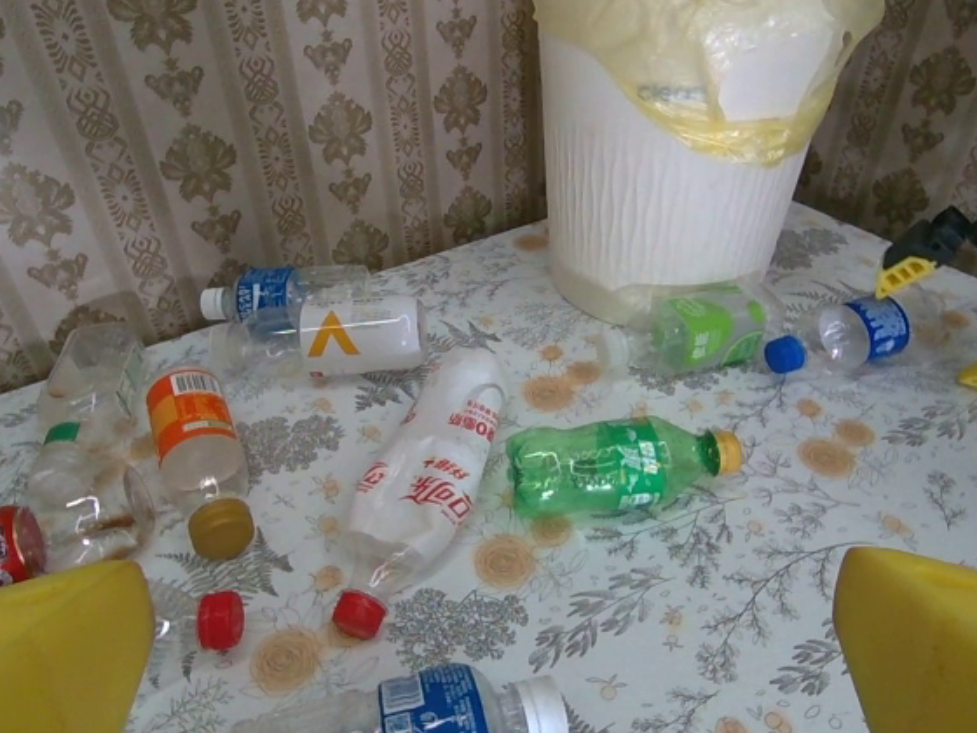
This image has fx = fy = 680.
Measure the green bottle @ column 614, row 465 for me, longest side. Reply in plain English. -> Measured along its longest side, the green bottle @ column 614, row 465 is about 16.0 centimeters.
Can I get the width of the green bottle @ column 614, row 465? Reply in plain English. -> The green bottle @ column 614, row 465 has a width of 5.7 centimeters.
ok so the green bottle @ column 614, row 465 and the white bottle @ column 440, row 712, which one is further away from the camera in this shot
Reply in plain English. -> Comparing the white bottle @ column 440, row 712 and the green bottle @ column 614, row 465, the more distant object is the green bottle.
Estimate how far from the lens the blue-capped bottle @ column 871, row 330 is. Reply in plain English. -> From the lens, the blue-capped bottle @ column 871, row 330 is about 55.6 centimeters away.
